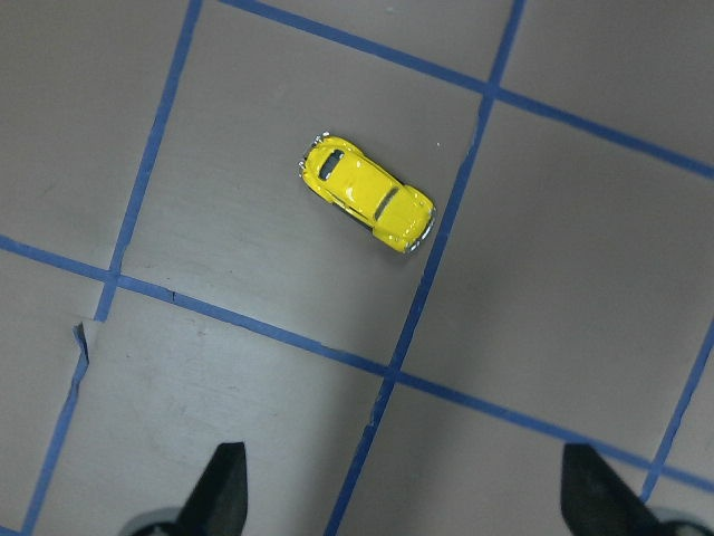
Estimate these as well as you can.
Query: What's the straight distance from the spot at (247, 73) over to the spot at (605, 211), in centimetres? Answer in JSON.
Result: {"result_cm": 30.8}
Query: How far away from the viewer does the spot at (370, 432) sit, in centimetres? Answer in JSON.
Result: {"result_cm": 43.4}
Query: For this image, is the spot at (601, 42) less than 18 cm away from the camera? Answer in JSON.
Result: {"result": false}
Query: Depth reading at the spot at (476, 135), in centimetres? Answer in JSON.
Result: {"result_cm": 41.5}
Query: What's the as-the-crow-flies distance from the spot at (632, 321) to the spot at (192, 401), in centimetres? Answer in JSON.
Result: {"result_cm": 37.1}
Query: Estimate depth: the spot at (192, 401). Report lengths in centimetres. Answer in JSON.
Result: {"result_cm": 42.9}
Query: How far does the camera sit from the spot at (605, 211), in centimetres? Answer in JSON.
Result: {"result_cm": 42.2}
